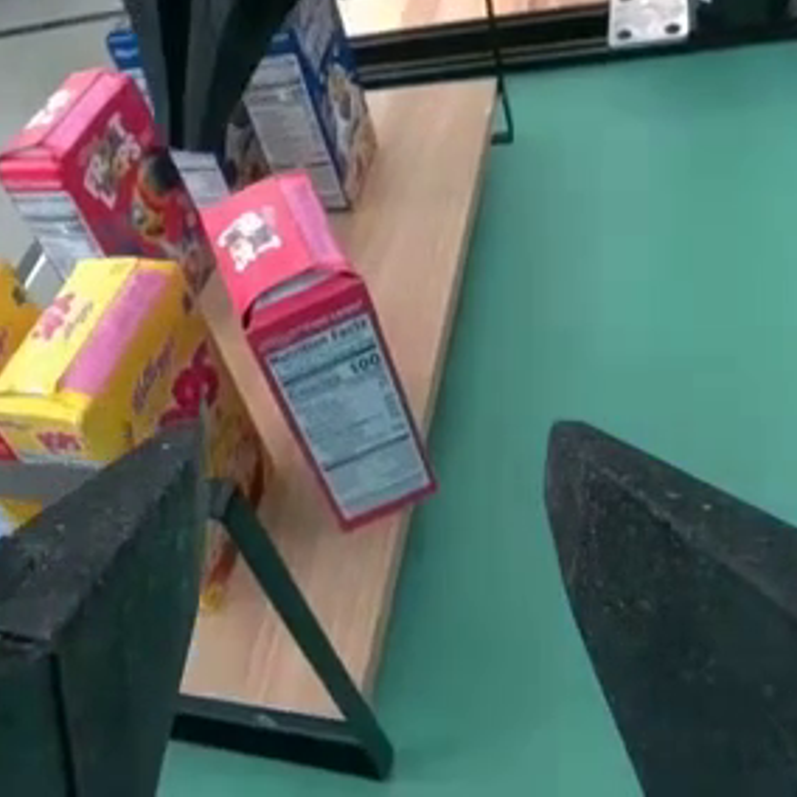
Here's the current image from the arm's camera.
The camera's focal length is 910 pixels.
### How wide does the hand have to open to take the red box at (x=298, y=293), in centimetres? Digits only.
4.0

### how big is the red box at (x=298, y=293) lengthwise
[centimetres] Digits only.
13.4

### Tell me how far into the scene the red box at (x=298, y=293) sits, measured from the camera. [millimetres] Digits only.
283

